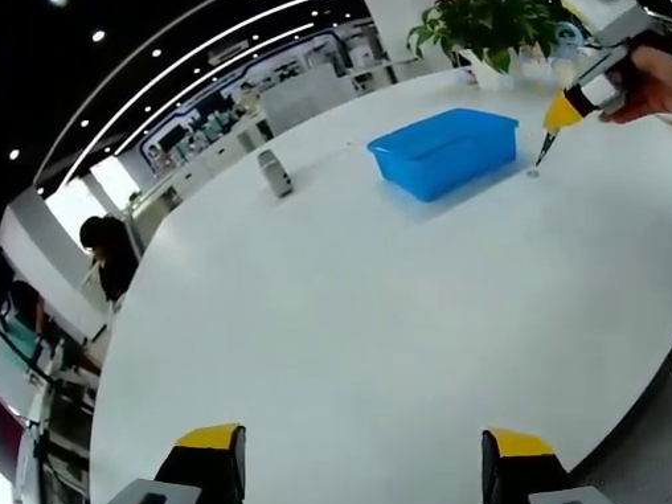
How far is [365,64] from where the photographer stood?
2845 millimetres

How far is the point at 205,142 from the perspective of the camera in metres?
4.770

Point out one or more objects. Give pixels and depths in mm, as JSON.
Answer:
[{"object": "container", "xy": [443, 150], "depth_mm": 262}]

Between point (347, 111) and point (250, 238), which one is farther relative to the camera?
point (347, 111)

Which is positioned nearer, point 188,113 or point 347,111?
point 347,111

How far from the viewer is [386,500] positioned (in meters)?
0.112

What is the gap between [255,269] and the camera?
0.350 meters

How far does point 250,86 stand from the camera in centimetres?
472.2

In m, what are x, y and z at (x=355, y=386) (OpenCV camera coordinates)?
(0.012, 0.094, 0.179)

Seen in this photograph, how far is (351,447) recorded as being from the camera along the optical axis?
0.147 m

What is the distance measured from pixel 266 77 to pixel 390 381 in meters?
6.010

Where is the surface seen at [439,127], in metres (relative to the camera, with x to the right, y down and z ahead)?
(0.145, -0.188, 0.364)

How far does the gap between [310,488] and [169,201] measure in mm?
3747

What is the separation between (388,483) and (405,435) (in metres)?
0.033

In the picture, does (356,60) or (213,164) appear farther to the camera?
(356,60)

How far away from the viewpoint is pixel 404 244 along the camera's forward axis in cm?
26.3

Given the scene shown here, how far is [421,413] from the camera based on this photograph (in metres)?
0.145

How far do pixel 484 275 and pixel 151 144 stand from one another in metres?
6.107
